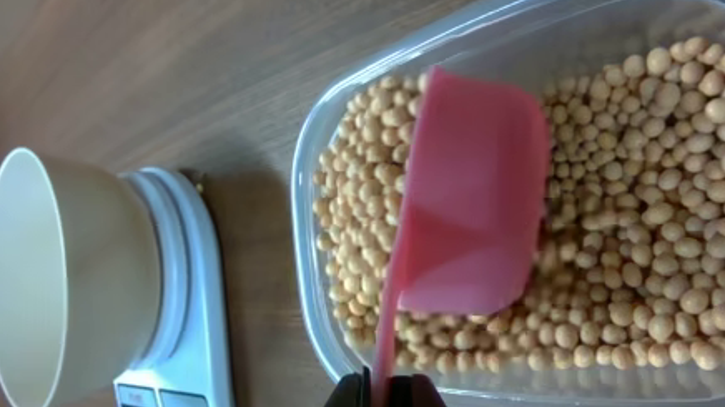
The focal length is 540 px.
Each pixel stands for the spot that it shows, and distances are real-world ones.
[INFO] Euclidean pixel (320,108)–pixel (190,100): 24 cm
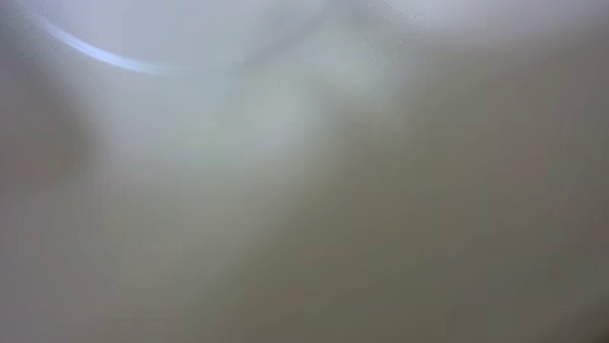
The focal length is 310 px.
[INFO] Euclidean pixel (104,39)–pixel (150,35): 1 cm
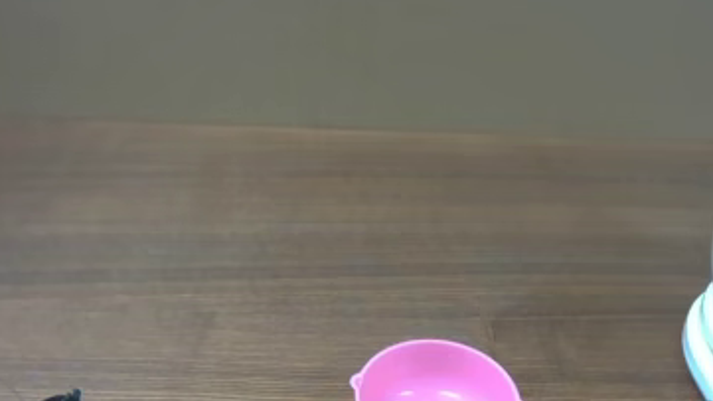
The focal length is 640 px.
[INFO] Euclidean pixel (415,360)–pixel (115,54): 43 cm
